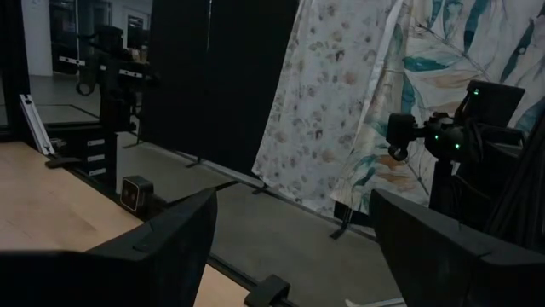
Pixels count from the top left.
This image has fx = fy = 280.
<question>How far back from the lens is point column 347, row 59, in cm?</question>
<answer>approx. 196.5 cm</answer>
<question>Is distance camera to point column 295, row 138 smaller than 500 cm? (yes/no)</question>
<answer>yes</answer>
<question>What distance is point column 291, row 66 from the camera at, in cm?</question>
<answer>approx. 217.6 cm</answer>
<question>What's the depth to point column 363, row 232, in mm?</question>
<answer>approx. 2152 mm</answer>
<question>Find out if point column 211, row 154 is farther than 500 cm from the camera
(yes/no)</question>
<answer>no</answer>
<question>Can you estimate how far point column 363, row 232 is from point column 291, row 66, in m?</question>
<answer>approx. 1.421 m</answer>
